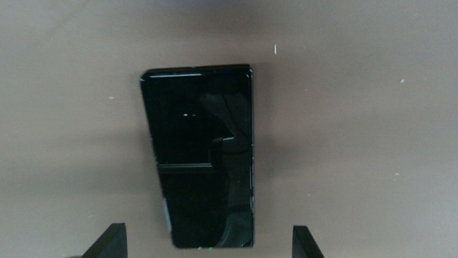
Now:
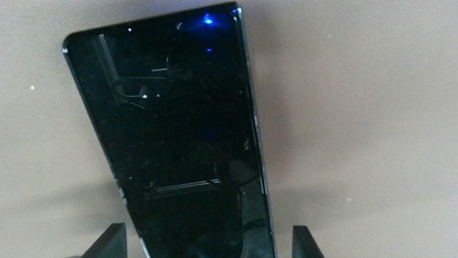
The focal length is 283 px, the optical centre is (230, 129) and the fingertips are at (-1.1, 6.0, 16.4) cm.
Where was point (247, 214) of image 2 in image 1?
[233, 198]
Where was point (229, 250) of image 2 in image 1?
[220, 220]
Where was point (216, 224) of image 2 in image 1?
[215, 201]
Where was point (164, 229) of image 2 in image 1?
[181, 199]
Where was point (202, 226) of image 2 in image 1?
[206, 200]
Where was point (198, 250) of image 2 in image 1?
[202, 217]
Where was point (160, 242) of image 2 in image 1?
[178, 207]
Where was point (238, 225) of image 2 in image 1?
[224, 206]
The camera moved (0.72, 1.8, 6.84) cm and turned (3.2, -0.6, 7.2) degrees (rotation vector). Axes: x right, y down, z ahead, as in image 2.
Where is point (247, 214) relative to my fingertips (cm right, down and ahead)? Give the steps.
Match in image 1: (233, 198)
Lens distortion: small
With the camera's turn undone = (233, 198) rotated by (-3.2, 0.6, -7.2) degrees = (246, 214)
Parallax in x = 246 − 247 = -1 px, too small to triangulate
Depth ≈ 14.5 cm
Right of the camera = (x − centre x) × depth ÷ focal length = (247 − 230) × 14.5 ÷ 283 = 0.9 cm
Down from the camera = (y − centre y) × depth ÷ focal length = (214 − 129) × 14.5 ÷ 283 = 4.4 cm
Offset = (right, down, depth) − fingertips = (0.9, 4.4, 14.5) − (-1.1, 6.0, 16.4) = (2.0, -1.6, -1.9) cm
Would closing now pinch that exact spot? maybe
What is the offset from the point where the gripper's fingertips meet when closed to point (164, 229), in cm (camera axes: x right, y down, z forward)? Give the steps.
Match in image 1: (181, 199)
Lens distortion: small
With the camera's turn undone = (181, 199) rotated by (-3.2, 0.6, -7.2) degrees = (194, 221)
Parallax in x = 194 − 164 = 30 px
Pixels from centre = 194 − 230 = -36 px
Depth = (focal length × move right − pixels from centre × move ahead) ÷ parallax = (283 × 0.72 − (-36) × 6.84) ÷ 30 = (203.76 − (-246.24)) ÷ 30 = 450 ÷ 30 = 15.0 cm
Right of the camera = (x − centre x) × depth ÷ focal length = (164 − 230) × 15.0 ÷ 283 = -3.5 cm
Down from the camera = (y − centre y) × depth ÷ focal length = (229 − 129) × 15.0 ÷ 283 = 5.3 cm
Offset = (right, down, depth) − fingertips = (-3.5, 5.3, 15.0) − (-1.1, 6.0, 16.4) = (-2.4, -0.7, -1.4) cm
Would closing now pinch that exact spot? maybe
